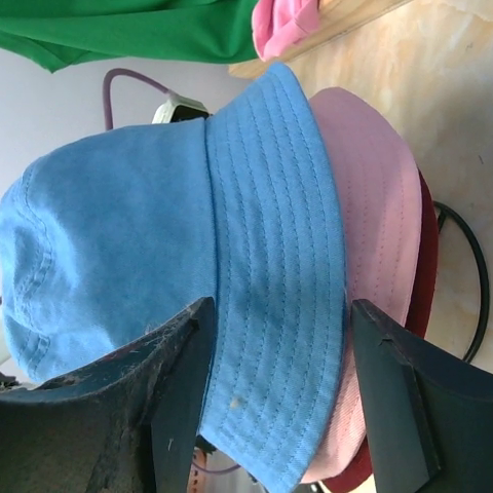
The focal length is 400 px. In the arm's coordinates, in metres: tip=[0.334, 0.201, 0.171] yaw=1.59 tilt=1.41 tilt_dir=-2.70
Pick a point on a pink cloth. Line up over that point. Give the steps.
Pink cloth: pixel (283, 23)
Going straight down, the gripper lands at: (293, 305)
Offset right in the image ≈ -0.169 m
Offset up in the image ≈ 0.300 m
Image right, in the arm's axes = (cos(yaw), sin(yaw)) = (cos(1.59), sin(1.59)) = (-0.019, 1.000)
Image up, in the arm's axes = (-sin(yaw), cos(yaw)) = (-1.000, -0.019)
Move = offset right * image right + offset up * image up = -0.169 * (-0.019, 1.000) + 0.300 * (-1.000, -0.019) = (-0.297, -0.175) m
Goal = tip + move = (0.334, 0.201) + (-0.297, -0.175) = (0.037, 0.026) m
Length of the move = sqrt((-0.297)^2 + (-0.175)^2) = 0.345 m
Lined up before the move (within 0.02 m)? 0.345 >= 0.02, so no
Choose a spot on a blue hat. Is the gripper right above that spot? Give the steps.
Blue hat: pixel (137, 221)
Going straight down, the gripper lands at: (293, 305)
Offset right in the image ≈ -0.035 m
Offset up in the image ≈ 0.036 m
Image right, in the arm's axes = (cos(yaw), sin(yaw)) = (cos(1.59), sin(1.59)) = (-0.019, 1.000)
Image up, in the arm's axes = (-sin(yaw), cos(yaw)) = (-1.000, -0.019)
Move = offset right * image right + offset up * image up = -0.035 * (-0.019, 1.000) + 0.036 * (-1.000, -0.019) = (-0.035, -0.036) m
Goal = tip + move = (0.334, 0.201) + (-0.035, -0.036) = (0.299, 0.165) m
Length of the move = sqrt((-0.035)^2 + (-0.036)^2) = 0.050 m
Lined up (within 0.02 m)? 0.050 >= 0.02, so no
